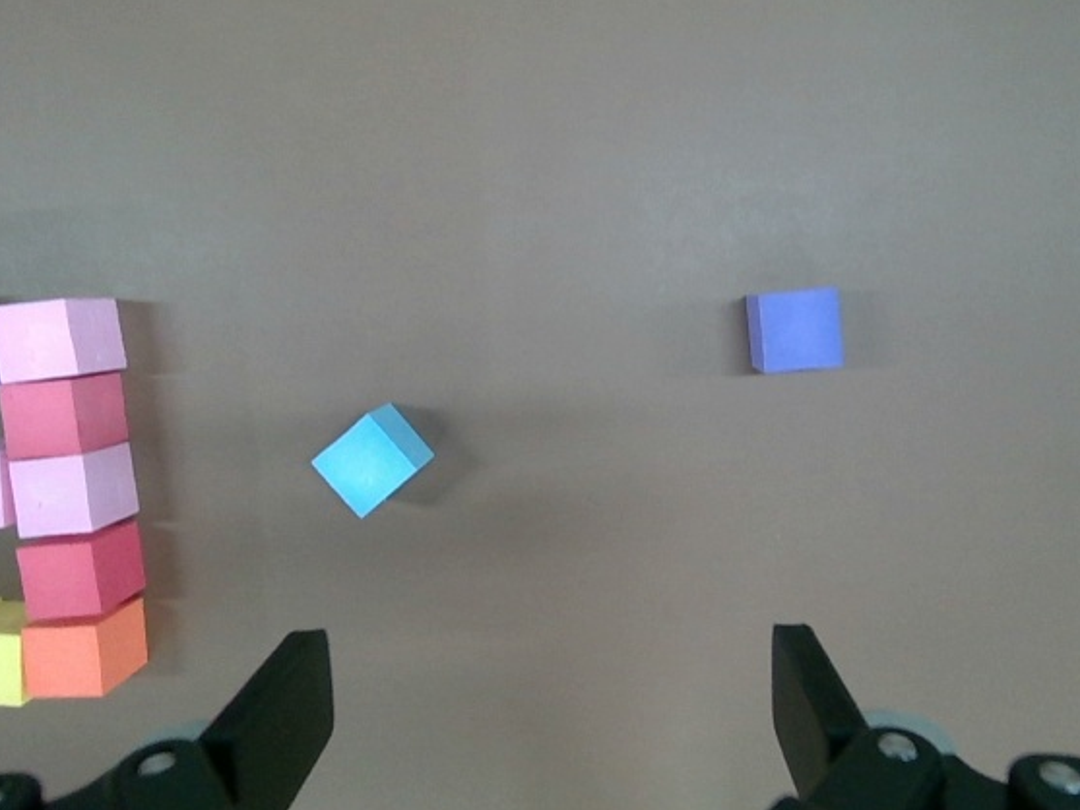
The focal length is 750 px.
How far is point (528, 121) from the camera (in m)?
0.61
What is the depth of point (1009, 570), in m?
0.63
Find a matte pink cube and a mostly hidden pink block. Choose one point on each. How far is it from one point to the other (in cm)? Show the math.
Matte pink cube: pixel (74, 576), depth ≈ 59.7 cm
Mostly hidden pink block: pixel (78, 413), depth ≈ 58.9 cm
Gap in the image plane ≈ 13.2 cm
Depth gap = 59.7 - 58.9 = 0.8 cm
Total distance = √(gap in the image plane² + depth gap²) = √(13.2² + 0.8²) = 13.2 cm
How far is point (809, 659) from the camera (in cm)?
12.9
